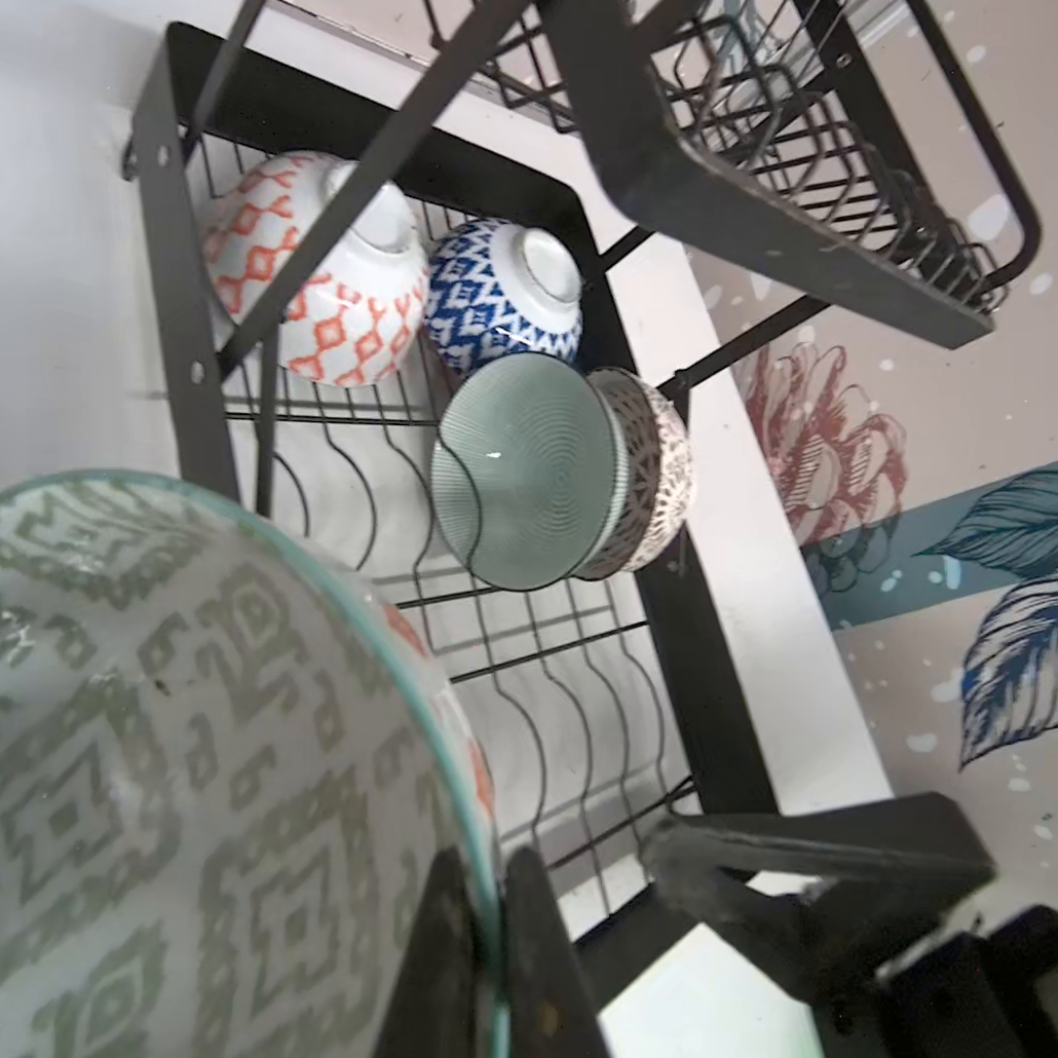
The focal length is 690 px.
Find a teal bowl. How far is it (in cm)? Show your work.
Pixel: (530, 465)
Edges: (449, 546), (600, 395)
Size in pixels = √((600 - 449)² + (546 - 395)²) = 214 px
Real size ≈ 11.4 cm
Distance = focal length · real size / size in pixels = 690 · 11.4 / 214 = 36.8 cm
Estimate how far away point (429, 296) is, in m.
0.395
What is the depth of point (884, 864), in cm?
15.8
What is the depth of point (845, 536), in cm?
70.4
